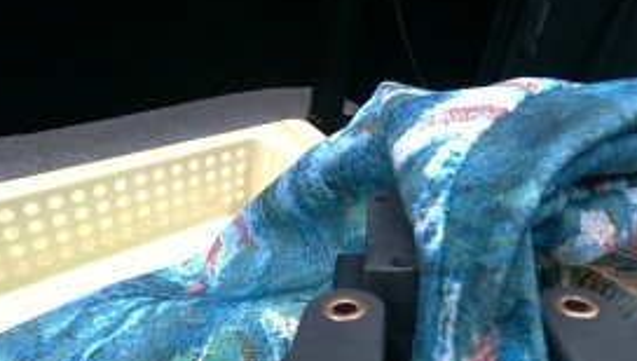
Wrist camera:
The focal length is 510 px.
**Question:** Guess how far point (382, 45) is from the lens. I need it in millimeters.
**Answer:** 1657 mm

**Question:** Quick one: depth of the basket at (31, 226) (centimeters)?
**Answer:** 38.5 cm

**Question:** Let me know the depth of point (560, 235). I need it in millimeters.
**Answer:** 81 mm

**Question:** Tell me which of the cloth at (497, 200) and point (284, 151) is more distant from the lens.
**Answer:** point (284, 151)

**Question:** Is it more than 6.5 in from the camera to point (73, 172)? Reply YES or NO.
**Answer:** YES

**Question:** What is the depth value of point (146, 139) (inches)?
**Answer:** 63.9 in

